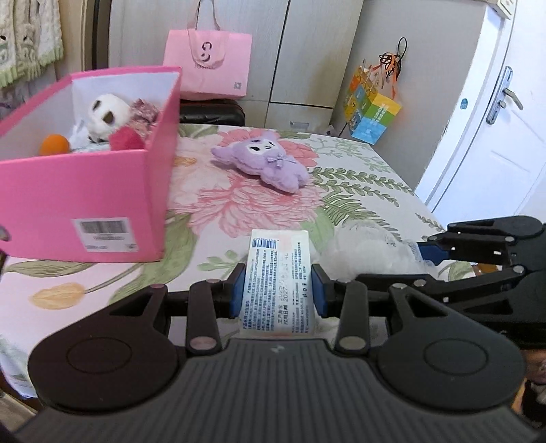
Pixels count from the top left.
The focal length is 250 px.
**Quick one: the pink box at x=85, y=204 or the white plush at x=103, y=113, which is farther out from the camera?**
white plush

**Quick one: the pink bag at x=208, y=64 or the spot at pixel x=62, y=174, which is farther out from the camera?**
pink bag at x=208, y=64

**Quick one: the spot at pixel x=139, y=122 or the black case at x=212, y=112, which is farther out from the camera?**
black case at x=212, y=112

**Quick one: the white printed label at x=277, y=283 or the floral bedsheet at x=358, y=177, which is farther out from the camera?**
floral bedsheet

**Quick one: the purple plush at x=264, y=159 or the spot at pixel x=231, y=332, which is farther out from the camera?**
purple plush at x=264, y=159

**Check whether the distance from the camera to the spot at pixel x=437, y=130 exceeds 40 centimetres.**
Yep.

